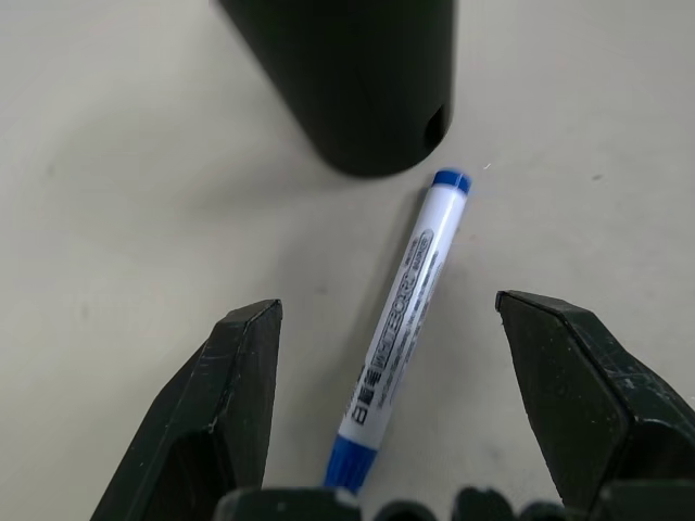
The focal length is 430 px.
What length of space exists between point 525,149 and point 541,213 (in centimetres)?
2.6

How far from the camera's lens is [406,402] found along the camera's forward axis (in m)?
0.138

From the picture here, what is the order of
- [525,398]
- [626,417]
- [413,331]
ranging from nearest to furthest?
1. [626,417]
2. [525,398]
3. [413,331]

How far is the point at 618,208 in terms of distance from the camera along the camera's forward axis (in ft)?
0.472

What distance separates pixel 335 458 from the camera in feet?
0.431

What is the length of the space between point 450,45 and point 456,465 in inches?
5.05

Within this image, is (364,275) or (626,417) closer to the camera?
(626,417)

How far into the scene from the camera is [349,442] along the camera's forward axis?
130mm

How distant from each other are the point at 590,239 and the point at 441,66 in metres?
0.076

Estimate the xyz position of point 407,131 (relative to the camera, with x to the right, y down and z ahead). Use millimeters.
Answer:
(20, -44, 143)

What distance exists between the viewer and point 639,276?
0.136 metres

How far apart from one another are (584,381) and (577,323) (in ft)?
0.037

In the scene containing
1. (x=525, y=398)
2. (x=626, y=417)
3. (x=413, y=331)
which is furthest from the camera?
(x=413, y=331)

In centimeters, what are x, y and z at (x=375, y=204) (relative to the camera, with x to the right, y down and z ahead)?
(1.0, -2.2, 16.3)

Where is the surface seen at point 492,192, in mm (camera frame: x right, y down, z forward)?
(53, -26, 154)

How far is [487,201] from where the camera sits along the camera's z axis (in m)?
0.154

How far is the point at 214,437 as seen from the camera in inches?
2.37

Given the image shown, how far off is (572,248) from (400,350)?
0.068 m

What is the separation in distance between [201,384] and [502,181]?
0.129 metres

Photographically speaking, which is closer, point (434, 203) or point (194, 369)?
point (194, 369)

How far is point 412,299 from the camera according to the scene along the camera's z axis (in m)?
0.138

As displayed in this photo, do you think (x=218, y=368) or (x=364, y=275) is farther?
(x=364, y=275)

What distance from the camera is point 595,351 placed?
0.069 metres
